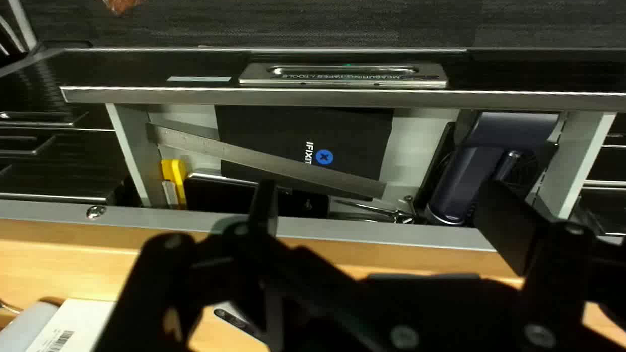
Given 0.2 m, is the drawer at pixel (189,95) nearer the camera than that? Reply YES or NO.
NO
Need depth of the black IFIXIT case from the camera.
Roughly 0.423 m.
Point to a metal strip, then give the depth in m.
(269,162), 0.466 m
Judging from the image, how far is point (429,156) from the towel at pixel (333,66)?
I can't spot any towel.
